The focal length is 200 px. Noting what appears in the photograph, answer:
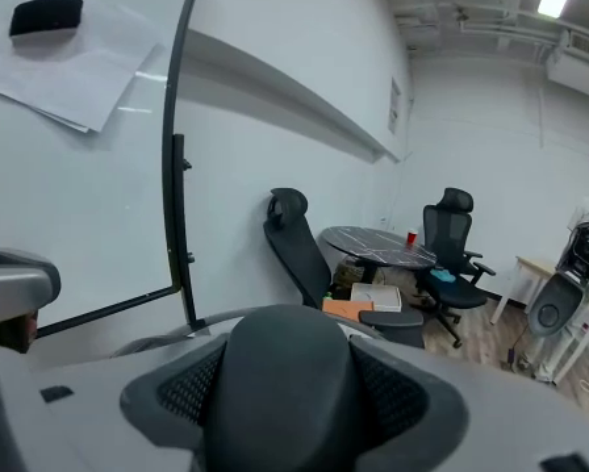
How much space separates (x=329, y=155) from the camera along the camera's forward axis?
1.27 m

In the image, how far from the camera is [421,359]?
2.76 inches

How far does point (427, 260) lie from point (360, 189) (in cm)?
98.8

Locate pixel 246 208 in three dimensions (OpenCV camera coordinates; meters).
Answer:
(-0.215, -0.124, 0.872)

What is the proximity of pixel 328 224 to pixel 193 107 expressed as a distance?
45.53 inches

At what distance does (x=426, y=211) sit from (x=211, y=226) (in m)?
1.61

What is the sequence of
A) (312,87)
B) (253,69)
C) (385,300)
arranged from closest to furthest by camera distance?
(253,69)
(312,87)
(385,300)

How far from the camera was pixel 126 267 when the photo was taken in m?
0.30

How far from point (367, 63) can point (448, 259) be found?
166.5cm

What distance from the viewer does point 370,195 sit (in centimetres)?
204.5

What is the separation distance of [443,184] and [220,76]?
256.7 centimetres

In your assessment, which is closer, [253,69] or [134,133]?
[134,133]

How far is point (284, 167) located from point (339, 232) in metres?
0.67

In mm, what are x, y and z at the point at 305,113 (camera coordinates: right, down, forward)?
(61, -671, 991)

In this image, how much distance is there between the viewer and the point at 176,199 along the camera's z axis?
345mm

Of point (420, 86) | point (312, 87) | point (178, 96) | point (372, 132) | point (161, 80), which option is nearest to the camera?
point (161, 80)

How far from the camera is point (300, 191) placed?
1132mm

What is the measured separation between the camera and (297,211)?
96.5 cm

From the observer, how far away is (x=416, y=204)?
231.5cm

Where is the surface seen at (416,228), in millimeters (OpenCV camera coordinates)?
(1585, -109, 2355)

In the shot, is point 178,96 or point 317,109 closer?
point 178,96

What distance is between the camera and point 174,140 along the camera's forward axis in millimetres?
310

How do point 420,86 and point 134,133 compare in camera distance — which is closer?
point 134,133
